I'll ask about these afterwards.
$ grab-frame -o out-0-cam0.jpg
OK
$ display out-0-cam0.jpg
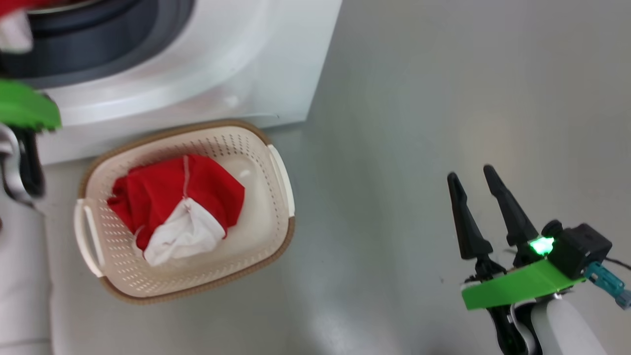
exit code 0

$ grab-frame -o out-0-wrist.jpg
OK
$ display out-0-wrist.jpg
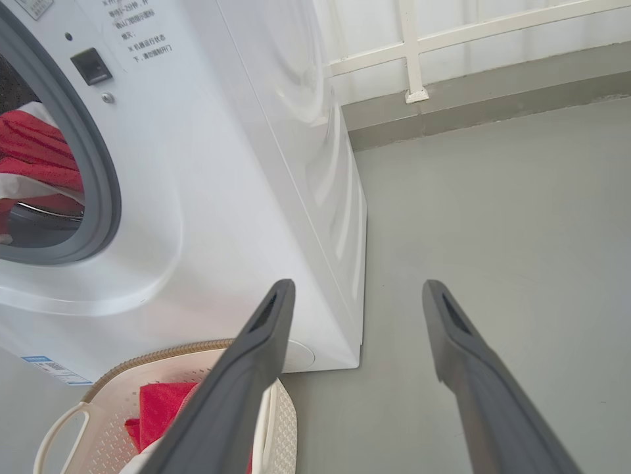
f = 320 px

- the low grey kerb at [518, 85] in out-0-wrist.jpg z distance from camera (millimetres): 869
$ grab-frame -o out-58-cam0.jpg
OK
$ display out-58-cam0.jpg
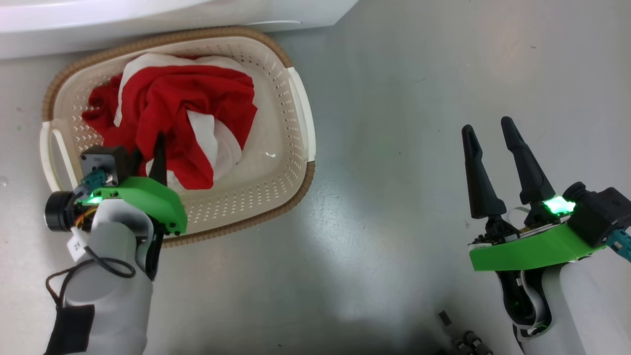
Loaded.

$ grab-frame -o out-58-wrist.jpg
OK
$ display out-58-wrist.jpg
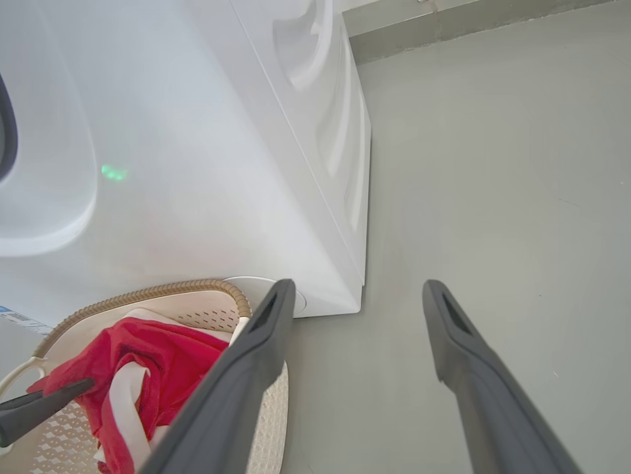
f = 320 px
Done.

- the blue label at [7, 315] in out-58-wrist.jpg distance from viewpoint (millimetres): 525
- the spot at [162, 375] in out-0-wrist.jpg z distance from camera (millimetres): 470
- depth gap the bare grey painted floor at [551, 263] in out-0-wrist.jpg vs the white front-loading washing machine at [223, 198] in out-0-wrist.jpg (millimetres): 202
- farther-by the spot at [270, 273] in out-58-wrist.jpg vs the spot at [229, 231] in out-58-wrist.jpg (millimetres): 47
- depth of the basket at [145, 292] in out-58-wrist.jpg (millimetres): 368
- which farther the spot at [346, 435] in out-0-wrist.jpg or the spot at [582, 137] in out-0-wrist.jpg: spot at [582, 137] in out-0-wrist.jpg
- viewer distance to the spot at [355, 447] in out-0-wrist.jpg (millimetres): 404
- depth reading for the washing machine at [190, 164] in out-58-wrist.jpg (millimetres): 227
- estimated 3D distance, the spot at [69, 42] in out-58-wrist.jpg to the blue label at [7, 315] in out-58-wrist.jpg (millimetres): 545
